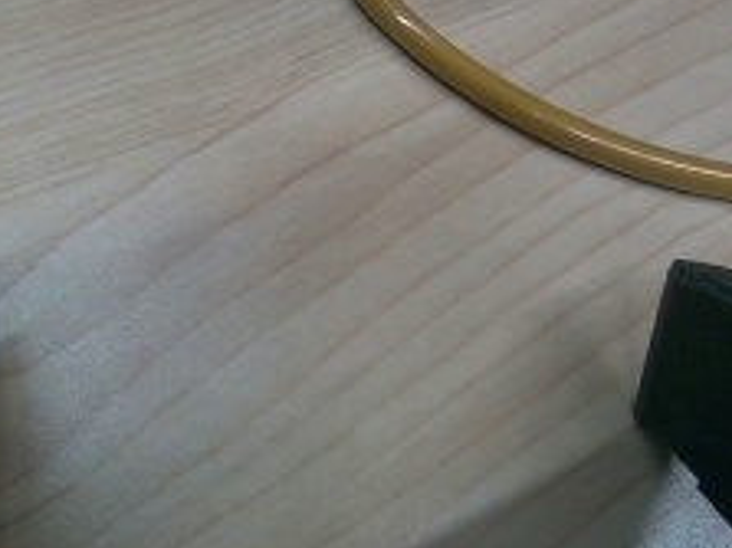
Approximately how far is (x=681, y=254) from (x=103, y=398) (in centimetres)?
8.8

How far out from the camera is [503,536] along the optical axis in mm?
95

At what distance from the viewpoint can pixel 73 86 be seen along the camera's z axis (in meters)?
0.112

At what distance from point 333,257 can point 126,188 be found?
3.4 cm

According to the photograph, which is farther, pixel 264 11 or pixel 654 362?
pixel 264 11

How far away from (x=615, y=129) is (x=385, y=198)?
0.042m

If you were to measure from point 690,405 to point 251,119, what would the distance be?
0.240 feet

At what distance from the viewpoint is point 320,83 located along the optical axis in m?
0.120

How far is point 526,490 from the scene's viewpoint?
0.098 m

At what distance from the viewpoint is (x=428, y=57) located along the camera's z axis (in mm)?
122

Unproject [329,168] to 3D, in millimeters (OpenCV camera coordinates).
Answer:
(-6, -17, 113)

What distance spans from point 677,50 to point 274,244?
0.269 feet

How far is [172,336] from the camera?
0.320ft

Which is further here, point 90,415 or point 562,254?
point 562,254

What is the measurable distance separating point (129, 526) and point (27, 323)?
0.104 ft

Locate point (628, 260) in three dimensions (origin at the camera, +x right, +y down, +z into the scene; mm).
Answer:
(38, -2, 116)

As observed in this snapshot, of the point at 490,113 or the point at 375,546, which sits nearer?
the point at 375,546

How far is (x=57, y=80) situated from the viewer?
11.2 centimetres

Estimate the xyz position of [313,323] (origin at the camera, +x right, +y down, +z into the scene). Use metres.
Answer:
(-0.008, 0.007, 0.102)

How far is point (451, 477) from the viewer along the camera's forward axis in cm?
9.7

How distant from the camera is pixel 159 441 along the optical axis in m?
0.091
